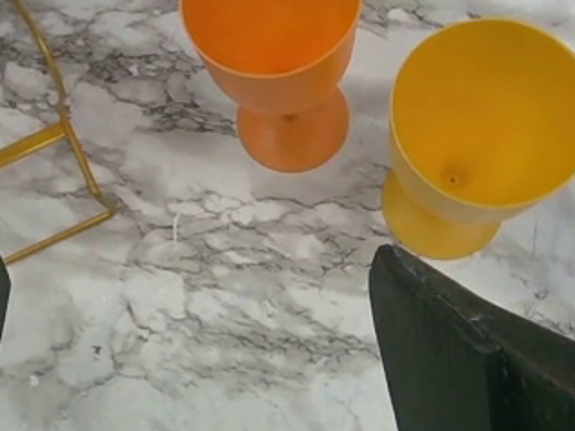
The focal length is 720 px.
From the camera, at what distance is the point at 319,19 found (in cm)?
37.8

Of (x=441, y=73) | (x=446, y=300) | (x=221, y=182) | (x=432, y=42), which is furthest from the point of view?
(x=221, y=182)

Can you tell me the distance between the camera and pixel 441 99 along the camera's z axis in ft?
1.167

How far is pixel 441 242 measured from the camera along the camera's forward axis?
0.457 meters

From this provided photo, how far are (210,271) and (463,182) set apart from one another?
0.167 meters

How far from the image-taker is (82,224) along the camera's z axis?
0.475 metres

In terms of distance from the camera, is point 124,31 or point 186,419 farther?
point 124,31

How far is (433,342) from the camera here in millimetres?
110

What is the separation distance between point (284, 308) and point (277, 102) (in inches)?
6.22

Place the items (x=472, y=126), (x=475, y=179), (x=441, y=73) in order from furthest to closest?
(x=475, y=179) > (x=472, y=126) > (x=441, y=73)

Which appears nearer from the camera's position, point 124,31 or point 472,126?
point 472,126

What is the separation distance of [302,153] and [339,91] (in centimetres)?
5.0

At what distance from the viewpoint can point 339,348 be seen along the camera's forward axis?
1.475 ft

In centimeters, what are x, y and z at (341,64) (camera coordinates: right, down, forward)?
(2.5, -7.2, 34.1)

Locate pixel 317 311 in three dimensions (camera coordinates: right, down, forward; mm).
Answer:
(18, 60, 455)

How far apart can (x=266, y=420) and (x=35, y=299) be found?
0.172 m

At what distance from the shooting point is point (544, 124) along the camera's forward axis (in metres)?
0.340

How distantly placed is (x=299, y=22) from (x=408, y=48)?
125mm

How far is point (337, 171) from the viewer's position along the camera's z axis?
0.473 meters

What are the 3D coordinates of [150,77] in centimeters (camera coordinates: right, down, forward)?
(-9.8, -9.9, 49.7)

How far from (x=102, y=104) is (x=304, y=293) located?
0.638ft

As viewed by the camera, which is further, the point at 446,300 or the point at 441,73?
the point at 441,73

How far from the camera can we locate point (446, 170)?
0.406m
